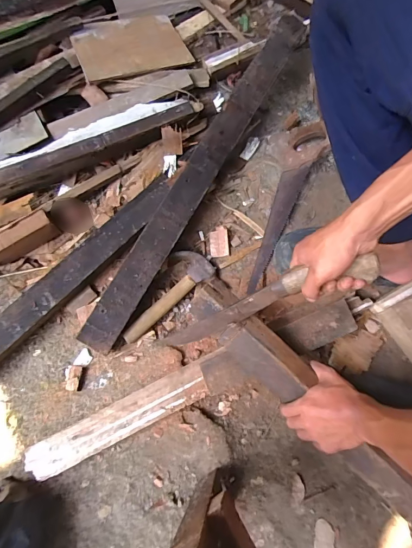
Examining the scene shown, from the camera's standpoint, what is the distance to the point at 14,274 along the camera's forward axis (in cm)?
77.6

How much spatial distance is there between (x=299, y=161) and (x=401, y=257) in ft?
0.99

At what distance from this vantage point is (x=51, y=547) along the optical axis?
0.60 metres

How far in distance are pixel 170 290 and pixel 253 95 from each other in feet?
1.50

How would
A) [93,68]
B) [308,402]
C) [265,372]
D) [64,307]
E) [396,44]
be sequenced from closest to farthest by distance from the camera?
1. [396,44]
2. [308,402]
3. [265,372]
4. [64,307]
5. [93,68]

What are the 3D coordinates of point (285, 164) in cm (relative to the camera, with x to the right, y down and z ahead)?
(18.3, -25.1, 79.0)

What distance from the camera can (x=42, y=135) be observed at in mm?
792

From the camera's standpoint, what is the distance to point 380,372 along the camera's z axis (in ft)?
2.13

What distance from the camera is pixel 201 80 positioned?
2.759ft

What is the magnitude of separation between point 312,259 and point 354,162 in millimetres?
231

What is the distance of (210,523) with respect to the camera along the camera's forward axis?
0.36m

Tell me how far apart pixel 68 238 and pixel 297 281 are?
1.815 ft

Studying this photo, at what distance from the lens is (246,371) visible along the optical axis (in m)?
0.58

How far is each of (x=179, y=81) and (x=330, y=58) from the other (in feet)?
1.59

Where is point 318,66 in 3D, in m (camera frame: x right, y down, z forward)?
(0.156, -0.287, 0.467)

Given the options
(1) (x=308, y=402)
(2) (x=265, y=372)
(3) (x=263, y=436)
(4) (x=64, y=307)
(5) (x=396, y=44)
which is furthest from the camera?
(4) (x=64, y=307)

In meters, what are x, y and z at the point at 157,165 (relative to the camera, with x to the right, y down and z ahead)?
(-0.106, -0.238, 0.775)

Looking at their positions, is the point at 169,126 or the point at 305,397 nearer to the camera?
the point at 305,397

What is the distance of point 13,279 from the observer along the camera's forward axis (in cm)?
77.6

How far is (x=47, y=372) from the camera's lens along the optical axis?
701 millimetres

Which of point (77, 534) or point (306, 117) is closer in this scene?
point (77, 534)

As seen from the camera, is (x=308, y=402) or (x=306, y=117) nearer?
(x=308, y=402)

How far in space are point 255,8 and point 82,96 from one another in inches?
21.81
